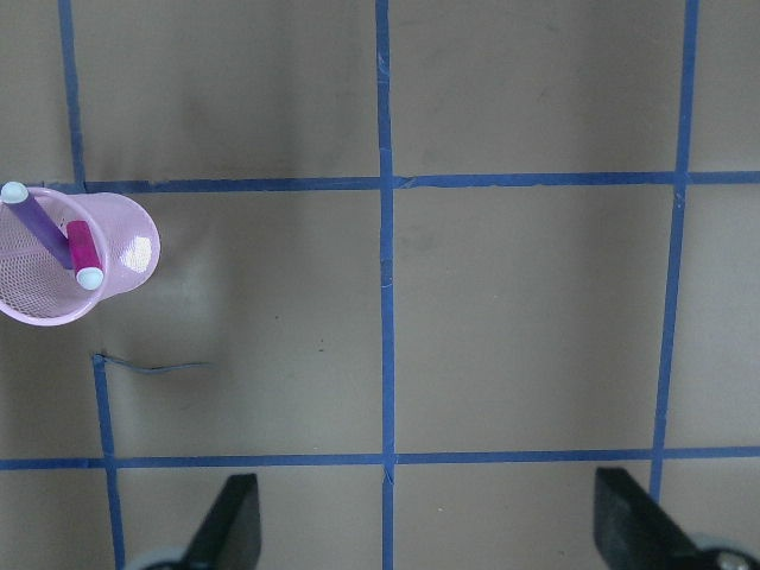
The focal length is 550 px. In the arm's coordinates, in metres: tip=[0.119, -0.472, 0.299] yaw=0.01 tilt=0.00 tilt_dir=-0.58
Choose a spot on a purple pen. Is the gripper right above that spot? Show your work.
Purple pen: at (14, 195)
Where the gripper would land: (396, 312)
Gap right in the picture: about -0.232 m
Gap up in the picture: about 0.097 m
Picture right, in the arm's axes = (cos(yaw), sin(yaw)) = (cos(0.01), sin(0.01)) = (1.000, 0.010)
Picture up, in the arm's axes = (-sin(yaw), cos(yaw)) = (-0.010, 1.000)
Move = gap right * picture right + gap up * picture up = -0.232 * (1.000, 0.010) + 0.097 * (-0.010, 1.000) = (-0.233, 0.095) m
Goal = tip + move = (0.119, -0.472) + (-0.233, 0.095) = (-0.114, -0.377) m
Distance to move = sqrt((-0.233)^2 + 0.095^2) = 0.252 m
Lined up (within 0.02 m)? 0.252 >= 0.02, so no
